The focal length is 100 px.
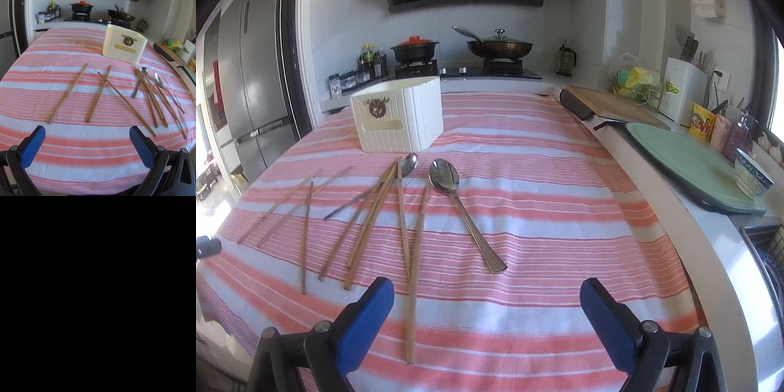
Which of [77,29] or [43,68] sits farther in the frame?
[77,29]

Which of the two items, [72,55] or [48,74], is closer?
[48,74]

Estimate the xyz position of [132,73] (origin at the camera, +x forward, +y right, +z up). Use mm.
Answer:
(343, 128, 90)

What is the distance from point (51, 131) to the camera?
0.529 ft

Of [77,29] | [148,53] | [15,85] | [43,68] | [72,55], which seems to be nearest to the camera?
[15,85]

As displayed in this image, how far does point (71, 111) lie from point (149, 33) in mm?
1347

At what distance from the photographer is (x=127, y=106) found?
239mm

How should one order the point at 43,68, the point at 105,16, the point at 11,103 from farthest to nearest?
1. the point at 105,16
2. the point at 43,68
3. the point at 11,103

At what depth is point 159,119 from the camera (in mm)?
233

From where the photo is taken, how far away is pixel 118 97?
25.1 centimetres

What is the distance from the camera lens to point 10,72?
0.758 feet

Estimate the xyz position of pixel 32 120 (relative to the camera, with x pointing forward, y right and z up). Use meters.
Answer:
(0.164, -0.129, -0.045)

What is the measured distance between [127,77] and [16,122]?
1.091 ft

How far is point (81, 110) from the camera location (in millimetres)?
206

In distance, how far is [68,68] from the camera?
0.286 meters

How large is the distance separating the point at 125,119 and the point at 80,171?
0.139m

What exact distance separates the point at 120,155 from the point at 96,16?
1422mm

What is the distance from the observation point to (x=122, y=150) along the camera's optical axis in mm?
166

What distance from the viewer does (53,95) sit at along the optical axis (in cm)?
21.2

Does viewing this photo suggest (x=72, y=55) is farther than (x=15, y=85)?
Yes

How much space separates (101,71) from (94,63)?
0.049m

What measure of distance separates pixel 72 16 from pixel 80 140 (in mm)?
1049

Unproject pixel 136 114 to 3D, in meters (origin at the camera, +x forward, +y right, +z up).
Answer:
(0.228, 0.095, -0.039)
